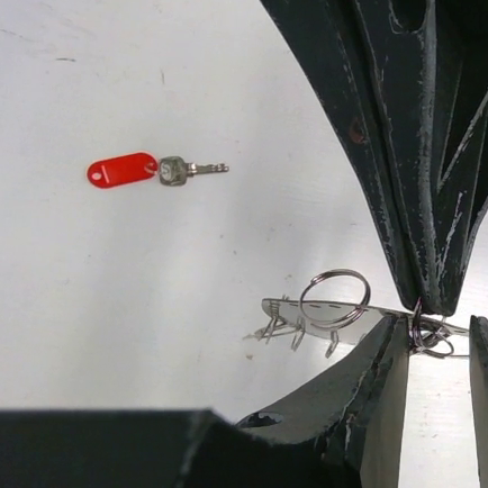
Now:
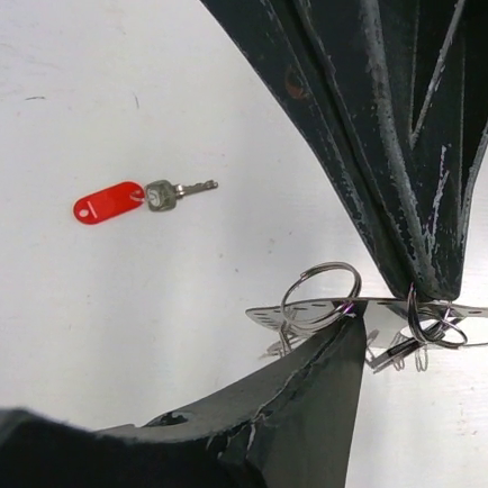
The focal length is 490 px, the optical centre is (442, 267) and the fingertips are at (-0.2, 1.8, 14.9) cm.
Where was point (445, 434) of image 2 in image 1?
[407, 434]
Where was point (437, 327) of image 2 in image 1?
[431, 338]
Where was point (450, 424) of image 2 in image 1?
[413, 425]
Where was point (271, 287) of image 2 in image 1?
[265, 273]
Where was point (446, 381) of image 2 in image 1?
[415, 385]
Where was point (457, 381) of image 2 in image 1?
[425, 386]
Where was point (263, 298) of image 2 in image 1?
[256, 282]
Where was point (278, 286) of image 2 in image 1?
[272, 273]
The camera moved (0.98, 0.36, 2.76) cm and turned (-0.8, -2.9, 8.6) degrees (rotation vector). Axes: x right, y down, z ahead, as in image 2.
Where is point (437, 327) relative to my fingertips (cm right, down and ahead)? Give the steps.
Same point in image 1: (431, 338)
Lens distortion: small
Corrected for the turn = (431, 338) rotated by (0.8, 2.9, -8.6) degrees = (466, 330)
Shift in x = 466 − 437 = 29 px
Pixels from centre = 466 − 442 = 24 px
Depth = (focal length × move right − pixels from centre × move ahead) ÷ shift = (490 × 0.98 − 24 × 2.76) ÷ 29 = (480.2 − 66.24) ÷ 29 = 413.96 ÷ 29 = 14.3 cm
Right of the camera = (x − centre x) × depth ÷ focal length = (437 − 442) × 14.3 ÷ 490 = -0.1 cm
Down from the camera = (y − centre y) × depth ÷ focal length = (327 − 267) × 14.3 ÷ 490 = 1.8 cm
Offset = (right, down, depth) − fingertips = (-0.1, 1.8, 14.3) − (-0.2, 1.8, 14.9) = (0.1, 0.0, -0.6) cm
Between the fingers? yes
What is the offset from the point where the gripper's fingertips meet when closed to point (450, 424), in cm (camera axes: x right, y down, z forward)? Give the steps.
Same point in image 1: (413, 425)
Lens distortion: small
Corrected for the turn = (413, 425) rotated by (0.8, 2.9, -8.6) degrees = (461, 418)
Shift in x = 461 − 450 = 11 px
Pixels from centre = 461 − 442 = 19 px
Depth = (focal length × move right − pixels from centre × move ahead) ÷ shift = (490 × 0.98 − 19 × 2.76) ÷ 11 = (480.2 − 52.44) ÷ 11 = 427.76 ÷ 11 = 38.9 cm
Right of the camera = (x − centre x) × depth ÷ focal length = (450 − 442) × 38.9 ÷ 490 = 0.6 cm
Down from the camera = (y − centre y) × depth ÷ focal length = (424 − 267) × 38.9 ÷ 490 = 12.5 cm
Offset = (right, down, depth) − fingertips = (0.6, 12.5, 38.9) − (-0.2, 1.8, 14.9) = (0.8, 10.7, 24.0) cm
Between the fingers? no
